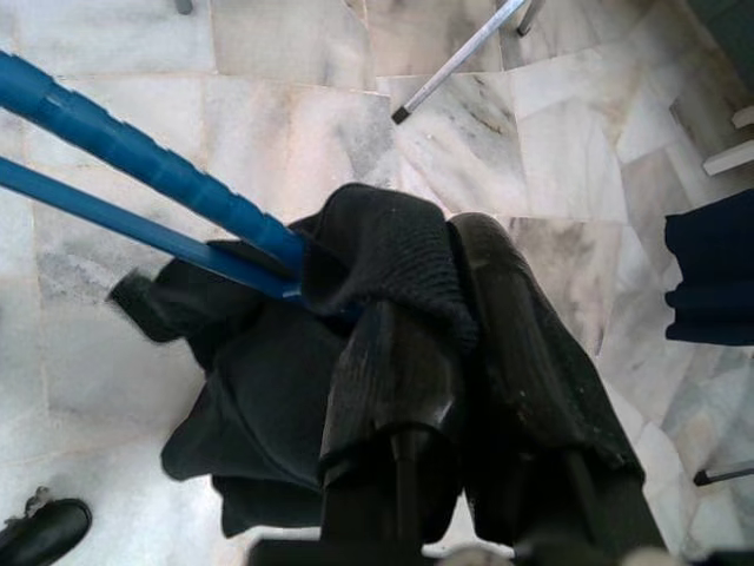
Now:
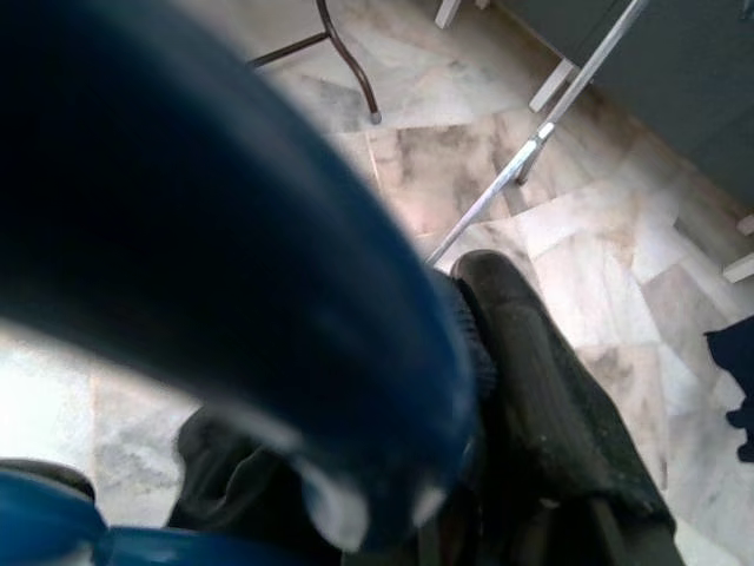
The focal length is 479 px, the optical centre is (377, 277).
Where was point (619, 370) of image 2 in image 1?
[580, 245]
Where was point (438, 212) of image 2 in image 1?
[427, 53]
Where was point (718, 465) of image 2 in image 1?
[647, 339]
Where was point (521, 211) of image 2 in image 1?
[516, 66]
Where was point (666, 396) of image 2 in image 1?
[618, 274]
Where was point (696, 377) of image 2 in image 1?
[649, 260]
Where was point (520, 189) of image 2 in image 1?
[519, 40]
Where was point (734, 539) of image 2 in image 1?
[643, 400]
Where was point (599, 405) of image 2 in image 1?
on the gripper
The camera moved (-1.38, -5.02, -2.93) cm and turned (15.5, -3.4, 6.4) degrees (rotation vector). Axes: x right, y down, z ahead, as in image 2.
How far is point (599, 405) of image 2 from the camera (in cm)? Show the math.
In image 1: it moves with the camera, so can't triangulate
Depth ≈ 6.3 cm
